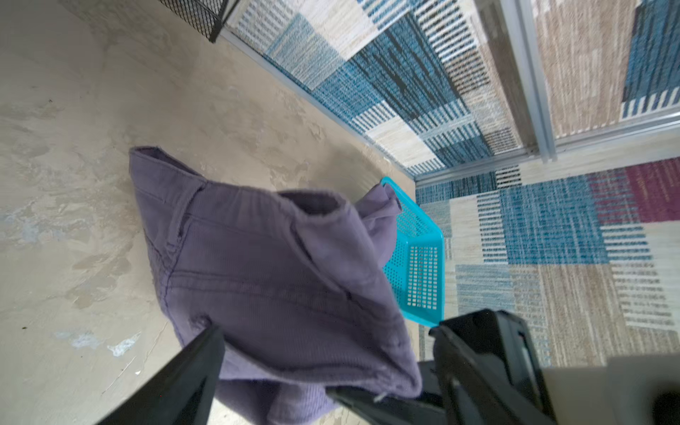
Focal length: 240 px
Q: Can you tell how far point [576, 44] is from the camera (centimeters)?
A: In this image, the depth of point [576, 44] is roughly 43 centimetres.
Q: Measure the straight-line distance from point [512, 59] to point [156, 343]. Answer in centimeters.
A: The 3D distance between point [512, 59] and point [156, 343] comes to 72 centimetres.
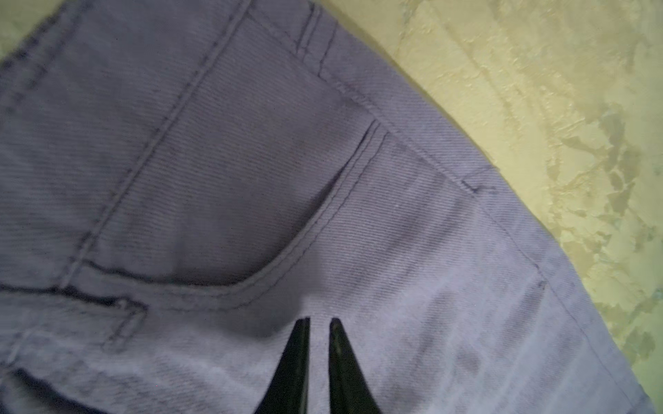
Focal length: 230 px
Q: Can you tell how far point [567, 260] is from the camera (centimeters)?
A: In this image, the depth of point [567, 260] is roughly 16 centimetres.
Q: Measure the straight-line distance from point [132, 28] to point [229, 368]. Answer in centimeters.
A: The 3D distance between point [132, 28] and point [229, 368] comes to 13 centimetres.
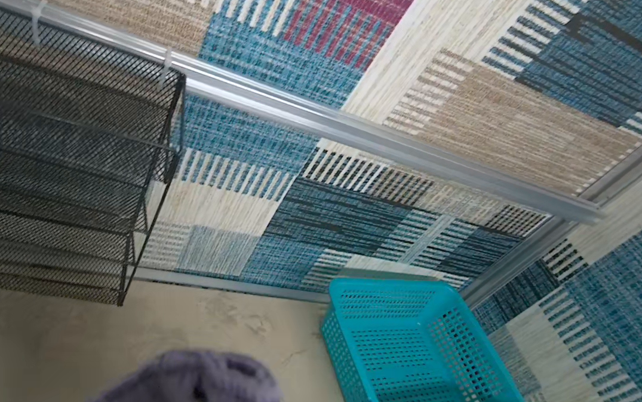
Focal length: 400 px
Q: Can you tell how far point [292, 88] is from the camera (centimeters)?
A: In this image, the depth of point [292, 88] is roughly 54 centimetres.
Q: Measure the straight-line distance from point [292, 88] to point [525, 290]. Answer in centimeters.
A: The 3D distance between point [292, 88] and point [525, 290] comes to 72 centimetres.
